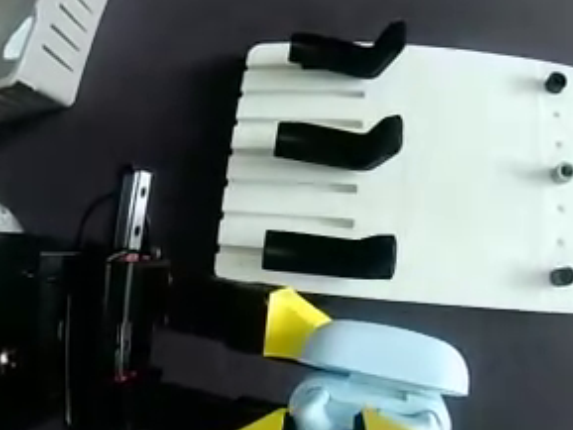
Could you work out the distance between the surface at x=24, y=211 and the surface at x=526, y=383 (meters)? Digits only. 0.391
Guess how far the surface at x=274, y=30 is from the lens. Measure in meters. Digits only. 0.280
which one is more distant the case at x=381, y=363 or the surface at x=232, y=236 surface at x=232, y=236
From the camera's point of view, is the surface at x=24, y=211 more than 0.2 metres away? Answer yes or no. Yes
